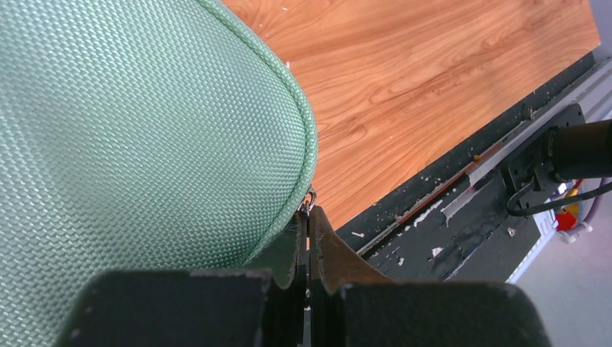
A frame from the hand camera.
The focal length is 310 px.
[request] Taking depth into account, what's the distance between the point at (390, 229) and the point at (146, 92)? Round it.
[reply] 22 centimeters
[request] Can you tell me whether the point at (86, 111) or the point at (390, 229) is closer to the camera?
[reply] the point at (86, 111)
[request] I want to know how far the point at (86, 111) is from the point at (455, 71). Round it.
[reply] 31 centimeters
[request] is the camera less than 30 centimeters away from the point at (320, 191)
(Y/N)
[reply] Y
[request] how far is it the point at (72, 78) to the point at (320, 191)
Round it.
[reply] 16 centimeters
